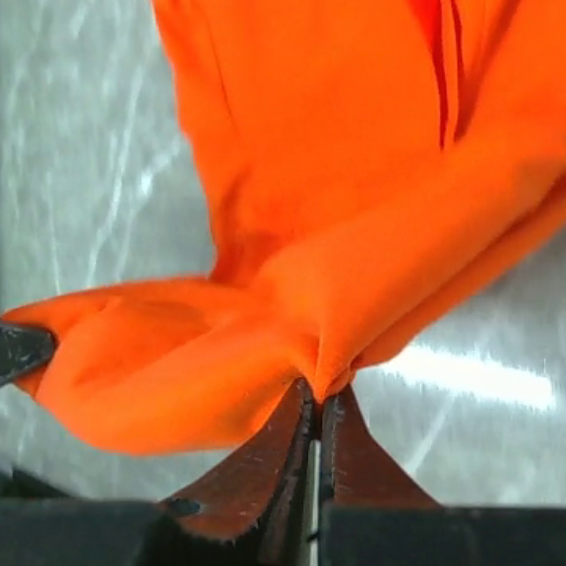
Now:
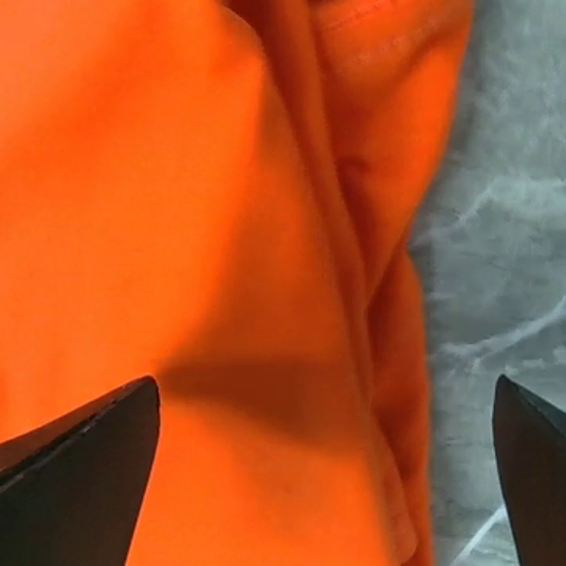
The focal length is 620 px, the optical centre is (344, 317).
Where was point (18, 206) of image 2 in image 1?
out of view
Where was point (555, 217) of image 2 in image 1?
out of view
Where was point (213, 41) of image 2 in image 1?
out of view
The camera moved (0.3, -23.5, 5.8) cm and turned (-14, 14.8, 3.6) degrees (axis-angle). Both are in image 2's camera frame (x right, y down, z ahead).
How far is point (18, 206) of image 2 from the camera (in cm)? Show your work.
Same point in image 1: out of view, so can't triangulate
Depth ≈ 16.0 cm
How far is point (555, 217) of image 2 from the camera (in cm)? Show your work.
Same point in image 1: out of view, so can't triangulate
Depth ≈ 15.3 cm
